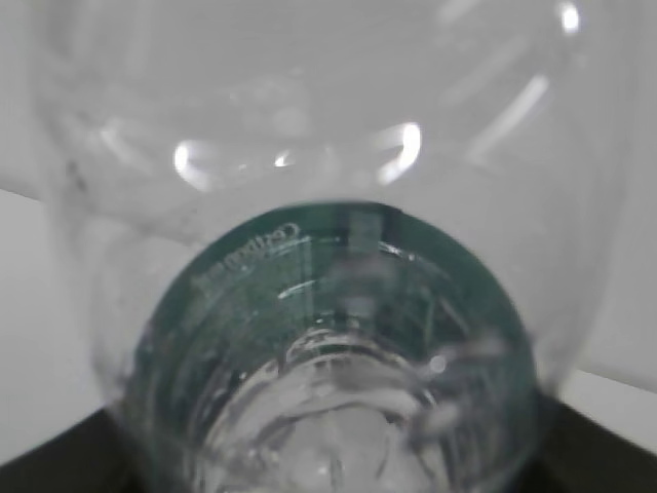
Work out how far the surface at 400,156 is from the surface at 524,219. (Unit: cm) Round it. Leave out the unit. 13
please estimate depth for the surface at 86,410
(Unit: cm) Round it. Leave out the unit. 38
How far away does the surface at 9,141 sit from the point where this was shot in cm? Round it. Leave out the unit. 54
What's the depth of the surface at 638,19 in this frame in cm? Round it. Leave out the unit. 36
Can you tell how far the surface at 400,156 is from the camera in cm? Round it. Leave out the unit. 45
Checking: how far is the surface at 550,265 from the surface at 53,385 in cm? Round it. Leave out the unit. 44
